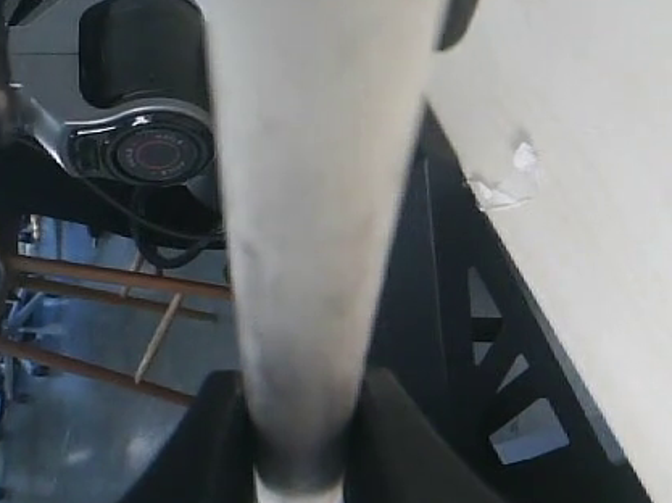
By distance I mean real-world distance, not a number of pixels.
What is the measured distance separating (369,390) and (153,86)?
298mm

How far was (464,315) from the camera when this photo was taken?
0.450m

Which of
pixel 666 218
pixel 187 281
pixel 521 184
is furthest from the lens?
pixel 187 281

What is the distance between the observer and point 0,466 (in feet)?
14.042

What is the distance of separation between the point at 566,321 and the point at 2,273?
5.328 ft

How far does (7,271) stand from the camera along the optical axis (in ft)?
5.737

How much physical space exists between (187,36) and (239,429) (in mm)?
329

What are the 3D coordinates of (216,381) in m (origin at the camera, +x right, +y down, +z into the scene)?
(-0.017, 0.018, 0.112)

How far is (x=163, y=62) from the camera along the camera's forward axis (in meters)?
0.380

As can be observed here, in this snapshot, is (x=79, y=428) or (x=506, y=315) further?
(x=79, y=428)

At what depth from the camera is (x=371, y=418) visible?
0.330 feet

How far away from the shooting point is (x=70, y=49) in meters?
0.370

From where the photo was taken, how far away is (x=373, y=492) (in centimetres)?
9.2

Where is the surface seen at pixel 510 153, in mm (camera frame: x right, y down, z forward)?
(85, -48, 395)

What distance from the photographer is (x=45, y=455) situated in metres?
3.667

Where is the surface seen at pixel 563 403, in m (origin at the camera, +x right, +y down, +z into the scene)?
(0.140, 0.094, 0.510)

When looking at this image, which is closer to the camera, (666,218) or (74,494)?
(666,218)

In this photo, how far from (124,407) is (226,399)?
9.744ft

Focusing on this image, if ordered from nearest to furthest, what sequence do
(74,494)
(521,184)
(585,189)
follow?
(585,189) < (521,184) < (74,494)

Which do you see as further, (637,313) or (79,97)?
(79,97)

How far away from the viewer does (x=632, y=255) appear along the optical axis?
0.330 meters

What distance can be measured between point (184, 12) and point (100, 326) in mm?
2880

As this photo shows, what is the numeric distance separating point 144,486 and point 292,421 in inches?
0.83
